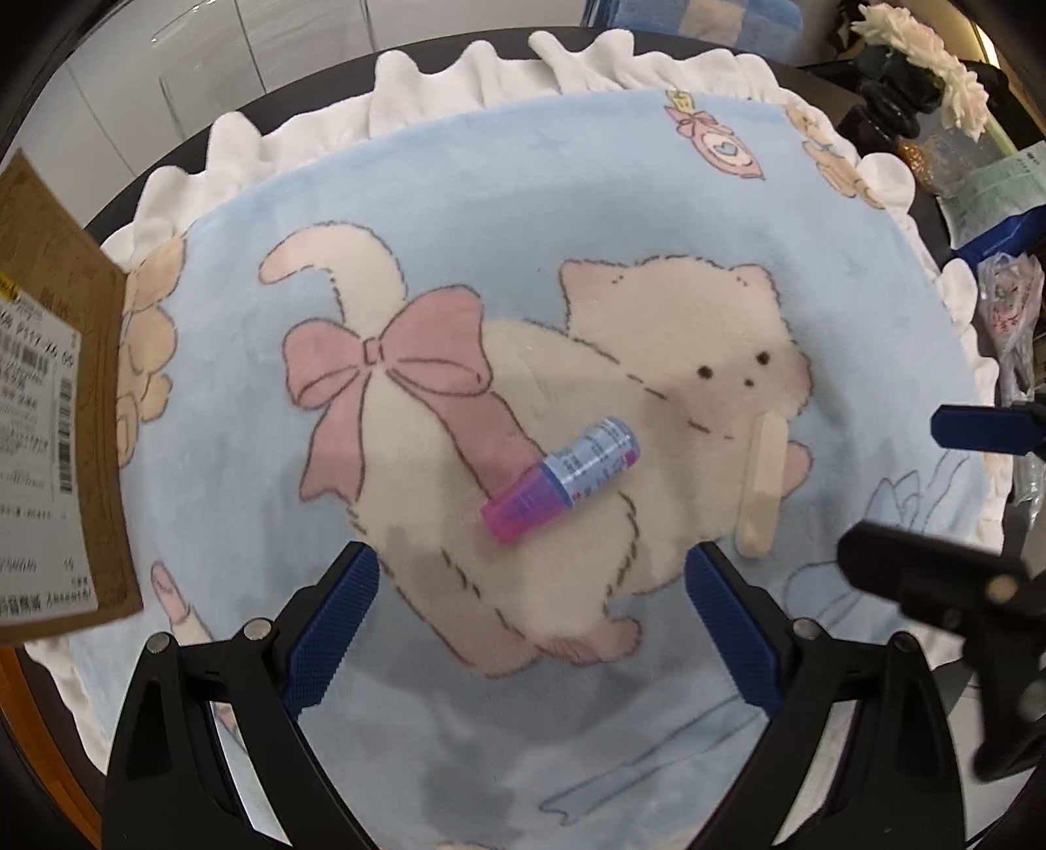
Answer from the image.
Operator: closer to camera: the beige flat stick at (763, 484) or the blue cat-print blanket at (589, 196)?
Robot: beige flat stick
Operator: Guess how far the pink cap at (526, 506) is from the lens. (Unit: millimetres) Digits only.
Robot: 126
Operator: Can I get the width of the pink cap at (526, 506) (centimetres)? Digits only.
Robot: 1.5
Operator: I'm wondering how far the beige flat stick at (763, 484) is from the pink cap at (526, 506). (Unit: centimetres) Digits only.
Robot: 9.6
